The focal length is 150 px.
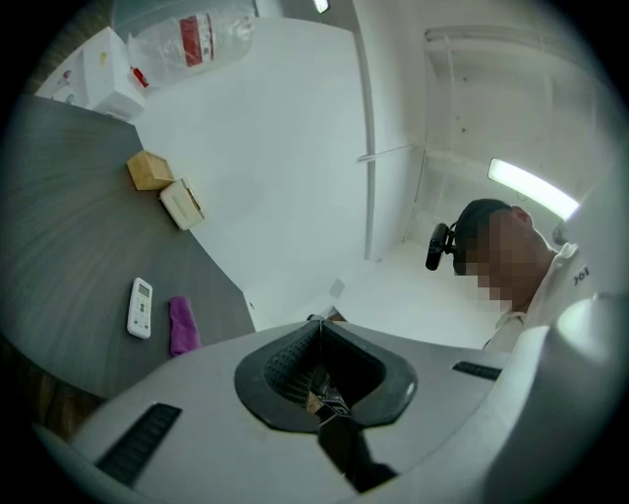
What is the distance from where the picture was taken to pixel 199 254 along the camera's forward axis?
2.079 feet

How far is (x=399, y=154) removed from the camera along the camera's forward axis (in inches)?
46.81

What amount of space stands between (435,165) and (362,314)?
6.503 ft

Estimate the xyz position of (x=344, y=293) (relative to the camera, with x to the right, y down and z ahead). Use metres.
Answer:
(0.337, 0.547, 1.789)

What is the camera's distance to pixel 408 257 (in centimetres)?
198.2

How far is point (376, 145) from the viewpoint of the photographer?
39.31 inches

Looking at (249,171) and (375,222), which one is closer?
(249,171)

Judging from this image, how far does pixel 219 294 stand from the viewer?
63.7cm

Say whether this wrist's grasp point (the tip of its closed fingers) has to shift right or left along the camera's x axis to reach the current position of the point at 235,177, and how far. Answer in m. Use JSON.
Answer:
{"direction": "left", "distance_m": 0.425}

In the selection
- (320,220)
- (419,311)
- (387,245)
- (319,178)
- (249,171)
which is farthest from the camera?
(387,245)

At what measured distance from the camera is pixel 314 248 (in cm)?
122.7

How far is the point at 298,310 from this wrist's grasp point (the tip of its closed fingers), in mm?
1590

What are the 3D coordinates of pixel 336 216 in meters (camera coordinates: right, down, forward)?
(0.157, -0.278, 1.190)

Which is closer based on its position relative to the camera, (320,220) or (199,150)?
(199,150)

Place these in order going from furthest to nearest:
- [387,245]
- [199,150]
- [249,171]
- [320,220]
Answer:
[387,245], [320,220], [249,171], [199,150]

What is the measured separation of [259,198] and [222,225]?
10.22 inches

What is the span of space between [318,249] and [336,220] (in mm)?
292

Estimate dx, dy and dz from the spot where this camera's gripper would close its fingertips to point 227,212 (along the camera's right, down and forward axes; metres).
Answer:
(-0.493, -0.258, 0.607)

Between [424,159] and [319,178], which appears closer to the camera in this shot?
[319,178]

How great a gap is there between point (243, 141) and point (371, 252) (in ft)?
5.39

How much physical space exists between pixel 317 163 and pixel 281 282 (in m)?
0.94

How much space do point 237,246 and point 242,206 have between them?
0.25 metres

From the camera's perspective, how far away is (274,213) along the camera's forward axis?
0.88m

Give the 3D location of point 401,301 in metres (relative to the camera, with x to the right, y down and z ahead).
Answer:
(0.993, 0.612, 1.567)

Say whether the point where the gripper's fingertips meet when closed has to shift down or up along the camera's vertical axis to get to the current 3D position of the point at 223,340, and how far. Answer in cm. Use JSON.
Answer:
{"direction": "down", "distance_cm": 27.8}

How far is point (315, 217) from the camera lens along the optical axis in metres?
1.08

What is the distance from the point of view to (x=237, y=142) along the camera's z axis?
57.0cm
